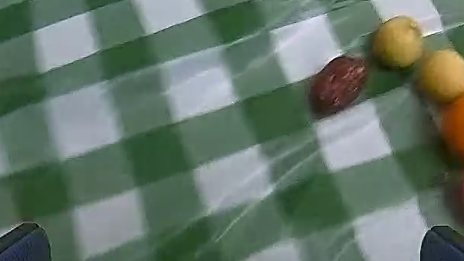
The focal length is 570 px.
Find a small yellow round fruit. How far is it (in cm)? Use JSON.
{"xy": [399, 38], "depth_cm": 28.0}
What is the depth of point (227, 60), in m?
0.296
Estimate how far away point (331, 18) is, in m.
0.305
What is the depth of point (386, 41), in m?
0.282
